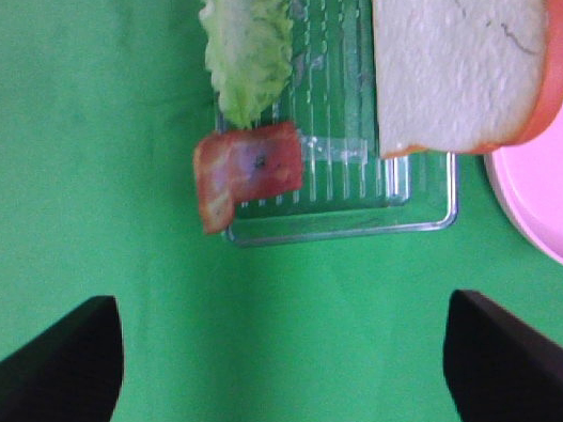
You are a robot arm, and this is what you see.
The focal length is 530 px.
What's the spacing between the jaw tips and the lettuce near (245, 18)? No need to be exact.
approx. 24 cm
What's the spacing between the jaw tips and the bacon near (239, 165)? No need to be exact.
approx. 20 cm
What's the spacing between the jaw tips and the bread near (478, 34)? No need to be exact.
approx. 18 cm
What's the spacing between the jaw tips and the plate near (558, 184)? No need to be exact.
approx. 31 cm
